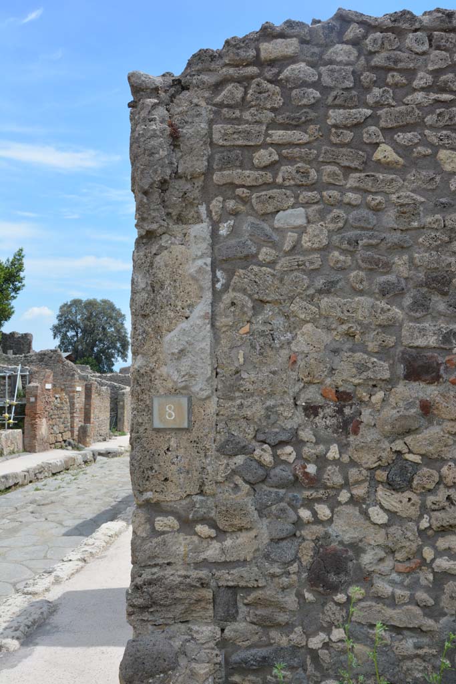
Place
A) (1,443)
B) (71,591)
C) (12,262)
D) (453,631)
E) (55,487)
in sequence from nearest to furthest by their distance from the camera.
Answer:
(453,631), (71,591), (55,487), (1,443), (12,262)

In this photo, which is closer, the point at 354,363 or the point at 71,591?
the point at 354,363

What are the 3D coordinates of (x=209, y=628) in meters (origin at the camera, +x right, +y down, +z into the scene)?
(-0.08, 1.31, 2.72)

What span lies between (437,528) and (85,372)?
2320cm

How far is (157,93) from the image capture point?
9.91 feet

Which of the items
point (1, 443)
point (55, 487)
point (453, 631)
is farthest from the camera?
point (1, 443)

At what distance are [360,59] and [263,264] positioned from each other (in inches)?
44.4

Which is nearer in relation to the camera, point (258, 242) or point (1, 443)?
point (258, 242)

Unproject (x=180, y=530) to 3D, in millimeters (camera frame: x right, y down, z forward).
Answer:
(-222, 881, 2789)

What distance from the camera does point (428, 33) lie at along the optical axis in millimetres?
2959

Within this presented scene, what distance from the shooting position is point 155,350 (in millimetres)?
2898

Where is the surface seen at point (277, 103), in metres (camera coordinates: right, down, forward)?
(0.24, -1.17, 2.92)

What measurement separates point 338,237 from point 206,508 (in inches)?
56.2

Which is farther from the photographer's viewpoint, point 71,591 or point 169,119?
point 71,591

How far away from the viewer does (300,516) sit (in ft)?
8.99

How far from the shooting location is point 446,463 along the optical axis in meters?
2.75

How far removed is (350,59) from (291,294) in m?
1.21

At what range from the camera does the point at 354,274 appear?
285 cm

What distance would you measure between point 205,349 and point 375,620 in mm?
1448

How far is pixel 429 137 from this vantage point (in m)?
2.90

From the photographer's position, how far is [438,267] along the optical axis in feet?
9.33

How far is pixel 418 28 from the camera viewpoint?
295 cm

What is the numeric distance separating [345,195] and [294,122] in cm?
44
